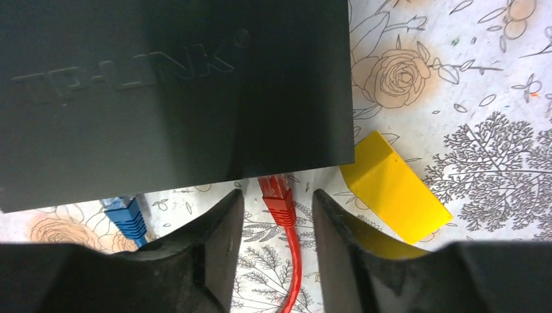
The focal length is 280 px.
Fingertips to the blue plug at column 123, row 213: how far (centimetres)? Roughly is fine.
About 8 centimetres.

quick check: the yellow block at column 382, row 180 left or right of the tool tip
Right.

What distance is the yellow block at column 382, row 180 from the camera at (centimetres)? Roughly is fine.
About 12 centimetres.

